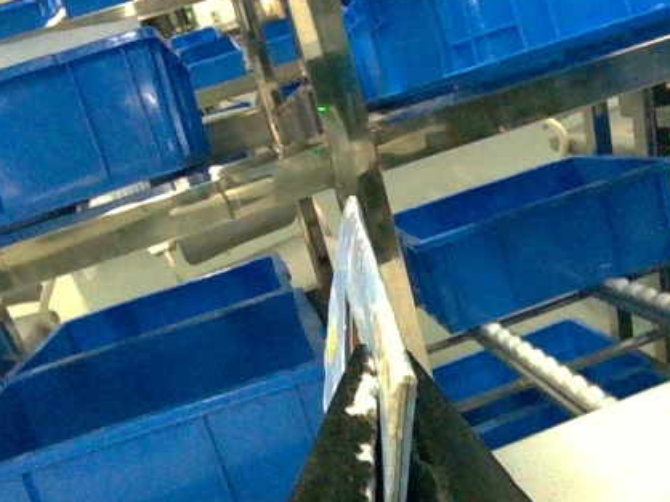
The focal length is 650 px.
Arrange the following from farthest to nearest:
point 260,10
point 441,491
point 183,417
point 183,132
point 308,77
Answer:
point 260,10 > point 183,132 > point 183,417 > point 308,77 > point 441,491

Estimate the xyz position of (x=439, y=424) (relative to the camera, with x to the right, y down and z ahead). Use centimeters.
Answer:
(1.2, 2.1, 7.8)

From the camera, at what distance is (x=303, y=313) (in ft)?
2.953

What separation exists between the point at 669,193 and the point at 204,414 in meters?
0.853

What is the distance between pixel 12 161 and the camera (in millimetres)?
749

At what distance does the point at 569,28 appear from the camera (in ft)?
1.696

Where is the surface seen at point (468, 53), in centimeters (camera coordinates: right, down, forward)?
(10.8, -16.0, 52.0)

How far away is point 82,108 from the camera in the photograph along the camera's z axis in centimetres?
75.0

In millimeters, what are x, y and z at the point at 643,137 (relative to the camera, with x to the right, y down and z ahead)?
(597, -222, 1256)

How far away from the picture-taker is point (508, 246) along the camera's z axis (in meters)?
1.078

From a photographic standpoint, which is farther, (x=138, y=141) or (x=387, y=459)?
(x=138, y=141)

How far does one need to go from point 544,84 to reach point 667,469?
362 millimetres

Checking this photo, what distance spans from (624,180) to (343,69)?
30.18 inches

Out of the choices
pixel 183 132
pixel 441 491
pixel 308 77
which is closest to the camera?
pixel 441 491

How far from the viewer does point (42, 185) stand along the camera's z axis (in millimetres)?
760

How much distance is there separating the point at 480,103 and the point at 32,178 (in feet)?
1.744

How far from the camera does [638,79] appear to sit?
552 millimetres

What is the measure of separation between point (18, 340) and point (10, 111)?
616 mm

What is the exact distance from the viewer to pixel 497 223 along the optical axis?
1.066m

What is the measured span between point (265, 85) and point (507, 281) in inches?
20.70

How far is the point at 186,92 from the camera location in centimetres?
88.7

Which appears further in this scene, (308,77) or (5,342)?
(5,342)

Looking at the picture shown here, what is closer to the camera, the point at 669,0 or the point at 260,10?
the point at 669,0
